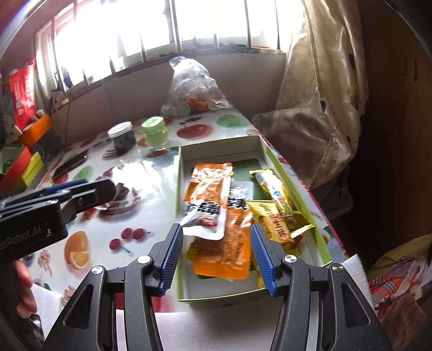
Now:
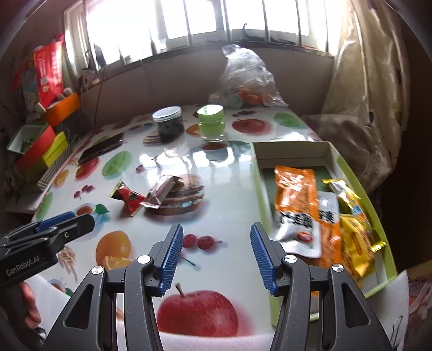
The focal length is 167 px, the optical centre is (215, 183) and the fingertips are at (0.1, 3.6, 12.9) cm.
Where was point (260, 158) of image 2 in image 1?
[188, 159]
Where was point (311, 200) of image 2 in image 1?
[223, 189]
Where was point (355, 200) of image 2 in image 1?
[277, 186]
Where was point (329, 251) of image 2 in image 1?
[237, 235]
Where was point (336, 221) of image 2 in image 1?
[248, 207]
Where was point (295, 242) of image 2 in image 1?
[197, 227]
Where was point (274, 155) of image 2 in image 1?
[202, 155]
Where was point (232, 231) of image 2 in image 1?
[159, 223]
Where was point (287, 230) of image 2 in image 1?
[191, 217]
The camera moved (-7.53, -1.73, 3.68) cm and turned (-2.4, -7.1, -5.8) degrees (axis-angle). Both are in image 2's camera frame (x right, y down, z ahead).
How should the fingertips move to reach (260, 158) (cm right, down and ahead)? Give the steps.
Same point in image 1: (188, 159)
Lens distortion: small
With the camera's turn undone = (188, 159) rotated by (2.4, 7.1, 5.8) degrees = (212, 151)
Shift in x = 212 − 260 = -48 px
Pixels from centre = 212 − 215 = -3 px
Depth = (focal length × move right − pixels from centre × move ahead) ÷ shift = (167 × (-7.53) − (-3) × 3.68) ÷ (-48) = (-1257.51 − (-11.04)) ÷ (-48) = -1246.47 ÷ (-48) = 26.0 cm
Right of the camera ≈ 7.2 cm
Down from the camera ≈ -4.1 cm
Offset = (right, down, depth) − fingertips = (7.2, -4.1, 26.0) − (0.1, 3.6, 12.9) = (7.1, -7.7, 13.1) cm
Between the fingers? no
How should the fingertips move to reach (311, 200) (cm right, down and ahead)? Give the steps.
Same point in image 1: (223, 189)
Lens distortion: too large to triangulate
Depth ≈ 16.6 cm
Right of the camera ≈ 11.0 cm
Down from the camera ≈ 1.9 cm
Offset = (right, down, depth) − fingertips = (11.0, 1.9, 16.6) − (0.1, 3.6, 12.9) = (10.9, -1.7, 3.7) cm
Between the fingers? no
